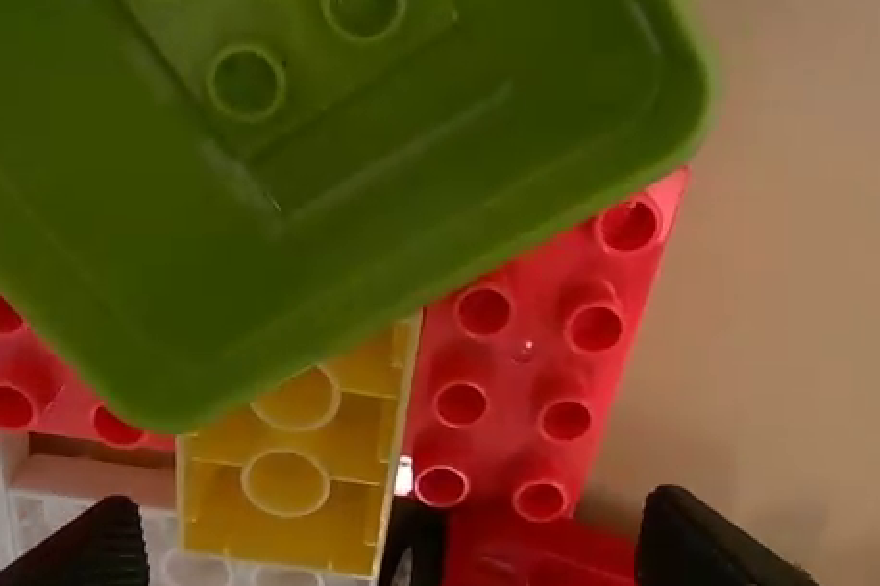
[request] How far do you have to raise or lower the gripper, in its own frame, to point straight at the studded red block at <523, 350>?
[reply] Up 1.0 centimeters.
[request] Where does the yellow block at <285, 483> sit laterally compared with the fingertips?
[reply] Left 1.6 centimeters.
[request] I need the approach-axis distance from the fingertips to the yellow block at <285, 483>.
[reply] Around 1.8 centimeters.
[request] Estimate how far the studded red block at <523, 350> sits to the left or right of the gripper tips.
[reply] Right 2.0 centimeters.
